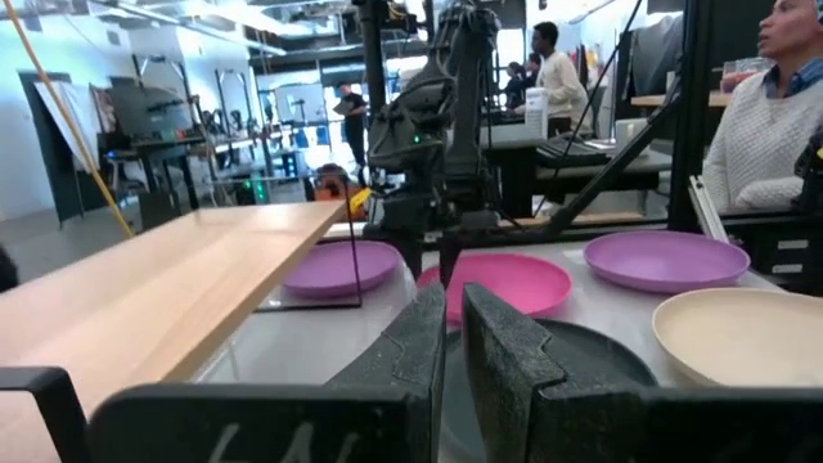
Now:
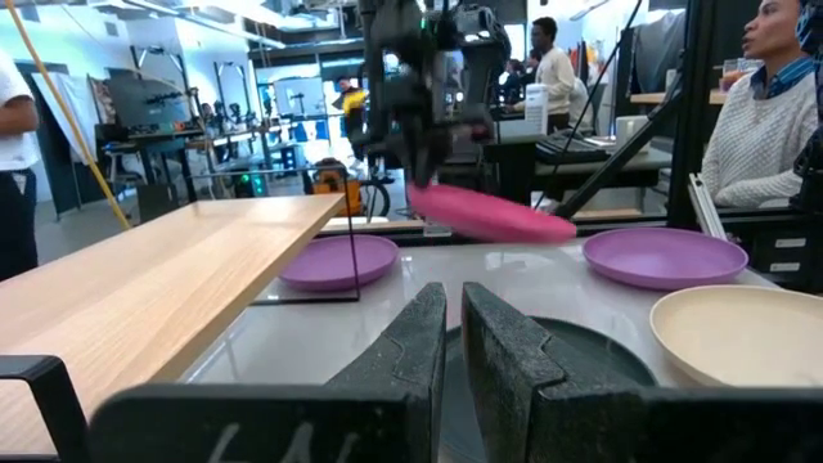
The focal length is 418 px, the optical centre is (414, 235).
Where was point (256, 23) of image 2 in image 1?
[257, 31]
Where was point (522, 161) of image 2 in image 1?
[523, 165]
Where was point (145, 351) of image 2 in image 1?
[149, 361]
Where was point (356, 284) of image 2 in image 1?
[358, 290]
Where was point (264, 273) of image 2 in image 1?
[266, 280]
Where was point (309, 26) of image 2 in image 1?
[309, 33]
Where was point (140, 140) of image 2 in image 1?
[142, 148]
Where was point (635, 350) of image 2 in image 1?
[637, 351]
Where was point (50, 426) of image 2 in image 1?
[55, 437]
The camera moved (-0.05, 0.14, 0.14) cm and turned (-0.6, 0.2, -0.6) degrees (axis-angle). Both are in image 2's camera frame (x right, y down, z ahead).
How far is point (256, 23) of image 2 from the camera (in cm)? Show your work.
Match in image 1: (257, 31)
Lens distortion: small
Without the rotation = (257, 31) rotated by (0.6, -0.2, 0.6) degrees = (257, 24)
Disparity in x = 257 - 256 = 1 px, too small to triangulate
Estimated depth: about 436.0 cm
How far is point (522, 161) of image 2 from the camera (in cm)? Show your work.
Match in image 1: (523, 165)
Lens distortion: small
Without the rotation = (523, 165) rotated by (0.6, -0.2, 0.6) degrees = (522, 162)
Disparity in y = 162 - 161 = 1 px, too small to triangulate
Estimated depth: about 105.5 cm
